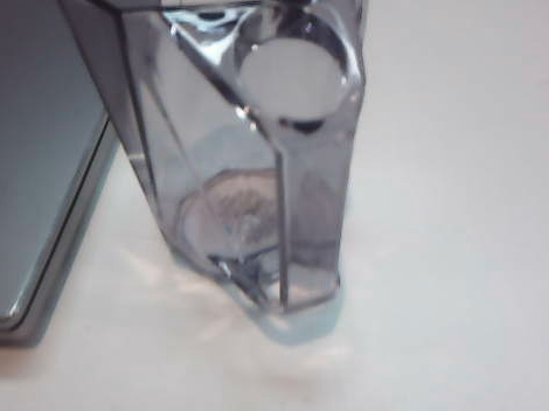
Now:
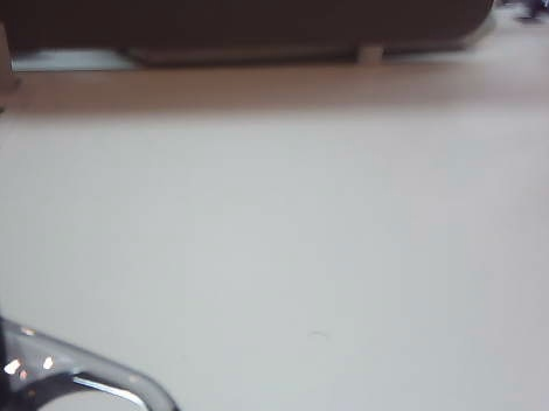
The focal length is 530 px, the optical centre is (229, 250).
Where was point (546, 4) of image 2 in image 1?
out of view
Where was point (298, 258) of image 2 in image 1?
[523, 25]
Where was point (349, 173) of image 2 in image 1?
out of view
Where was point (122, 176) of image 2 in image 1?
out of view
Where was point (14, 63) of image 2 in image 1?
out of view
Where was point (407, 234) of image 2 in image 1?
out of view
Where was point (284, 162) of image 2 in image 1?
out of view
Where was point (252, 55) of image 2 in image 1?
out of view
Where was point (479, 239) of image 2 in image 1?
out of view
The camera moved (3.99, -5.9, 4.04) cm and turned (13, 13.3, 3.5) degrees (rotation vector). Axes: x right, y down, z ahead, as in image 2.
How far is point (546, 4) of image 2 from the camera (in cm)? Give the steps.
Same point in image 1: out of view, so can't triangulate
Depth ≈ 64.2 cm
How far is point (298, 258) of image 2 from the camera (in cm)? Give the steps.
Same point in image 1: (523, 25)
Lens distortion: small
With the camera's turn undone = (523, 25) rotated by (-13, -13.3, -3.5) degrees = (356, 159)
Shift in y = 159 - 258 = -99 px
Pixels from centre = 159 - 250 = -91 px
Depth = (focal length × move down - pixels from centre × move ahead) / shift = (530 × (-5.9) - (-91) × 4.04) / (-99) = (-3127 - (-367.64)) / (-99) = -2759.36 / (-99) = 27.9 cm
